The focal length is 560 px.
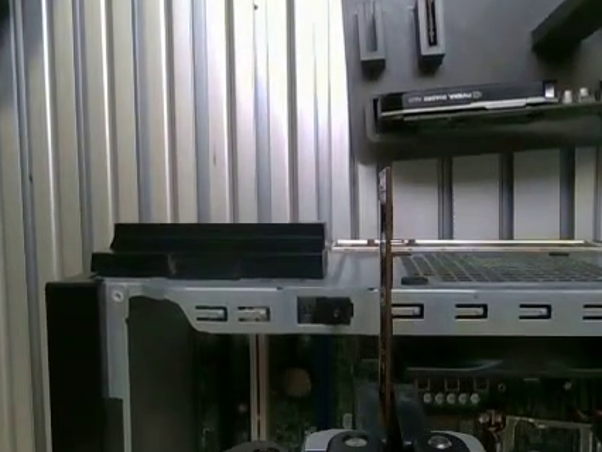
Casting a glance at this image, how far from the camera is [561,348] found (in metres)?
0.20

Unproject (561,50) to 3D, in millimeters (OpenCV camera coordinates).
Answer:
(160, -108, 331)

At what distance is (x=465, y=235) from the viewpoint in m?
0.35

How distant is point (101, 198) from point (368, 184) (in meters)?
0.18

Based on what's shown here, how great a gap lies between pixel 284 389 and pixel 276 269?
16.6cm

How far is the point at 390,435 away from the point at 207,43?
0.29m

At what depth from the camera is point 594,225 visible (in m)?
0.35

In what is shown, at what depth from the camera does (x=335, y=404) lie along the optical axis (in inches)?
13.95

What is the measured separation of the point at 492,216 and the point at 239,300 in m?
0.21

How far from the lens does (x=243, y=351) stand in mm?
357

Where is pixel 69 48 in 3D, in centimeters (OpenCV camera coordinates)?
(-14.9, -11.5, 37.4)

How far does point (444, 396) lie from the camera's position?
1.133 feet

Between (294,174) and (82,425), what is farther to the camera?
(294,174)

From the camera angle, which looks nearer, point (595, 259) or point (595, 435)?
point (595, 259)

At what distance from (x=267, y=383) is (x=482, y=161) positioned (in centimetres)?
19.6

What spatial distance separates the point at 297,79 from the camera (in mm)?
359

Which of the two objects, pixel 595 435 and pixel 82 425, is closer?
pixel 82 425

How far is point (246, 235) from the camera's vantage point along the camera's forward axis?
0.23 meters

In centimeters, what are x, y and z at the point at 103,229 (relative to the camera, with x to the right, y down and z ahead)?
(-12.9, 0.2, 37.9)

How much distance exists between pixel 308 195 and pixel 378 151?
0.05m

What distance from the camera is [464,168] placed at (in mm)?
352

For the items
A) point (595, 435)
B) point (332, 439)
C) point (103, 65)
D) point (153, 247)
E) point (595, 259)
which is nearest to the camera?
point (332, 439)

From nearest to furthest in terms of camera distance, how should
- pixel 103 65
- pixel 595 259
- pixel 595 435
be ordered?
1. pixel 595 259
2. pixel 595 435
3. pixel 103 65
